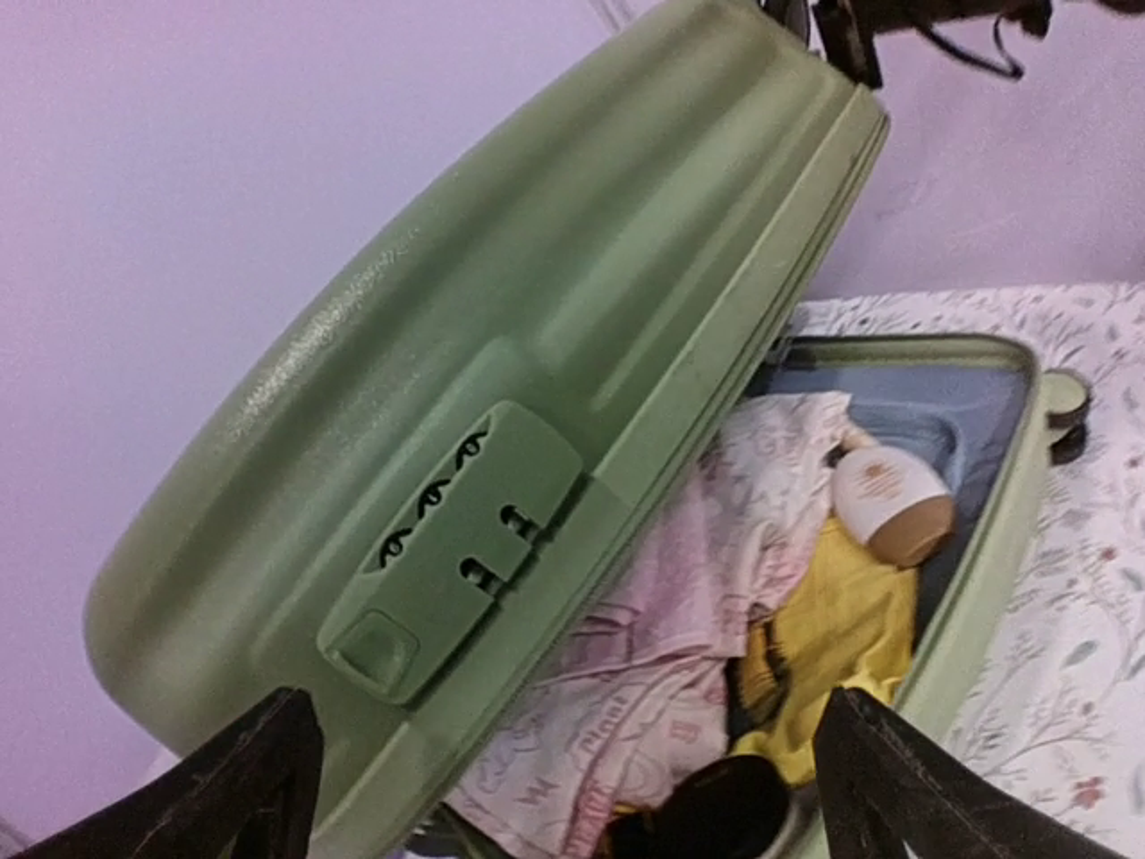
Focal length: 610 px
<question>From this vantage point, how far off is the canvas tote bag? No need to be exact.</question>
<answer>Can't see any canvas tote bag</answer>
<question>Give a pixel on the white-and-tan bottle, and its distance along the optical axis in centimeters.</question>
<answer>890,500, 30 cm</answer>
<question>How much is the width of the lock? No need to be exact.</question>
<answer>3 cm</answer>
